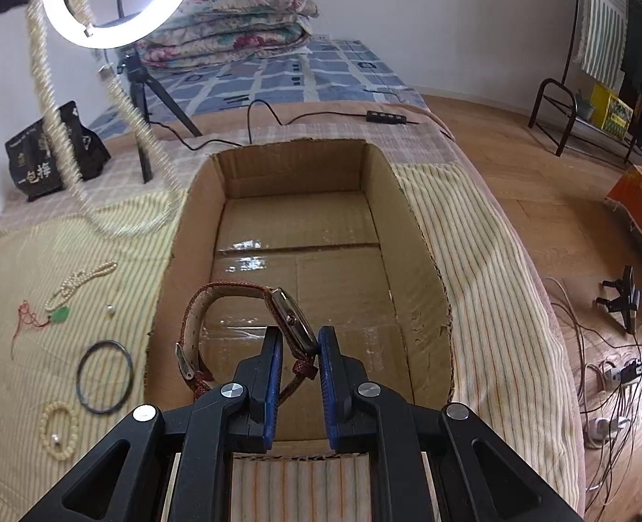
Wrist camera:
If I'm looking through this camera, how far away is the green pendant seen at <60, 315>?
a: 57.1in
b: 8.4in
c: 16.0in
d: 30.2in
b
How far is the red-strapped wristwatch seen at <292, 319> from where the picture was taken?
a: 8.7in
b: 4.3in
b
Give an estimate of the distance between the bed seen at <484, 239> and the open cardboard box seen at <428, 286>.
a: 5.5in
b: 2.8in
a
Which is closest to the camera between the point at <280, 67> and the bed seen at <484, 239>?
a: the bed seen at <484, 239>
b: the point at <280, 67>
a
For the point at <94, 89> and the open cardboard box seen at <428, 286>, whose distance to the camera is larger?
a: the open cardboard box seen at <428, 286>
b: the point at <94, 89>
b
